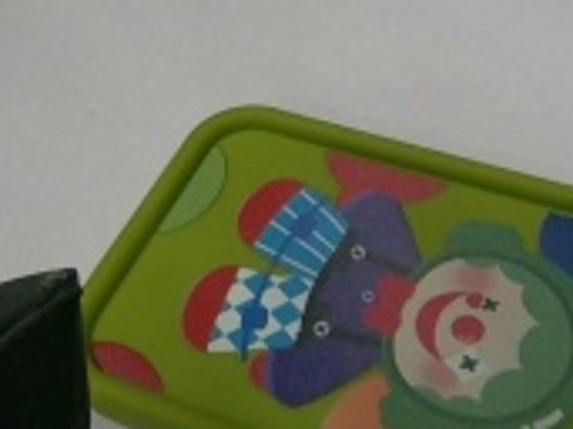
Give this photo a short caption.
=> A green item with a raised rim and a cartoon clown printed on it rests on a pale surface.
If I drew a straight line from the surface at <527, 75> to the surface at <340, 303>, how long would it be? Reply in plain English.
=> Measured point to point, the surface at <527, 75> and the surface at <340, 303> are 8.5 cm apart.
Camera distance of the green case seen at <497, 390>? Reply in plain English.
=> The camera is separated from the green case seen at <497, 390> by 12.4 cm.
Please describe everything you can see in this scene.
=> A green, rounded-corner object, possibly a case or tin, lies on a plain pale surface and runs off the right and bottom of the view. It is decorated with a smiling clown that has green hair, a red nose and purple clothing, along with coloured round shapes. A dark object, probably part of the gripper, shows at the lower left edge.
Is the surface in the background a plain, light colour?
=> Yes, the background surface is a plain light grey or off-white.
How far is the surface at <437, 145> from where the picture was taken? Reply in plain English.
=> In camera coordinates, the surface at <437, 145> has a depth of 17.2 cm.
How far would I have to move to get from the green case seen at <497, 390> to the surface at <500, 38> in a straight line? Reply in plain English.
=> Straight-line distance, the green case seen at <497, 390> to the surface at <500, 38>: 10.5 cm.
